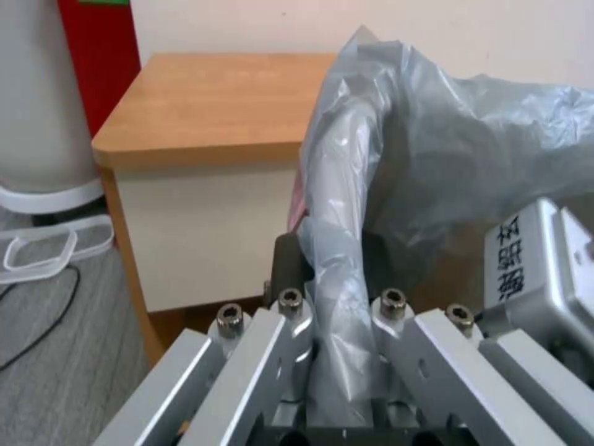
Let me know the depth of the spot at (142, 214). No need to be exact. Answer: 30 centimetres.
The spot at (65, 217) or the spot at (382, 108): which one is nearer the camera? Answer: The spot at (382, 108).
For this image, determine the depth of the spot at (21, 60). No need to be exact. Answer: 70 centimetres.
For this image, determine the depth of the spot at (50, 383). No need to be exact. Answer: 59 centimetres.
